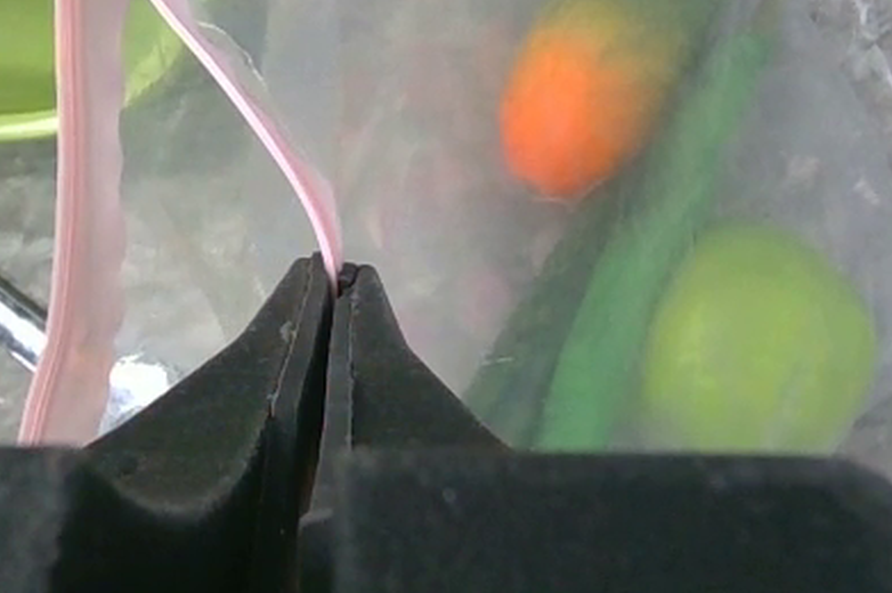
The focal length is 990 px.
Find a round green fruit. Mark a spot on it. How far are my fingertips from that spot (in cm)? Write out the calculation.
Where the fingertips would meet: pixel (332, 282), depth: about 14.9 cm
Round green fruit: pixel (760, 361), depth: about 35.7 cm
Ahead = object depth - fingertip depth = 35.7 - 14.9 = 20.8 cm
Right of the fingertips: about 14.7 cm
Down from the fingertips: about 5.5 cm
Total distance = sqrt(ahead^2 + right^2 + down^2) = sqrt(20.8^2 + 14.7^2 + 5.5^2) = 26.1 cm
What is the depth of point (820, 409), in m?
0.354
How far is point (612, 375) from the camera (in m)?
0.353
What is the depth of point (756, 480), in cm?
3.3
